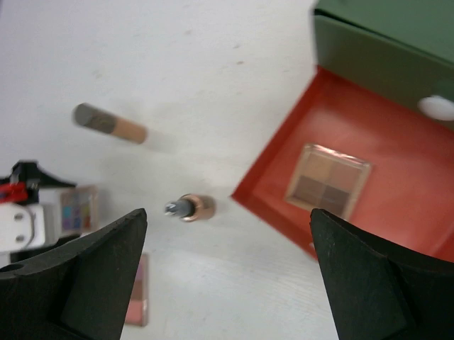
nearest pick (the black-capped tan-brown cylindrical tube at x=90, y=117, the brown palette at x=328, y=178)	the brown palette
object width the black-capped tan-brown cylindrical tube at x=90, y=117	2.7 centimeters
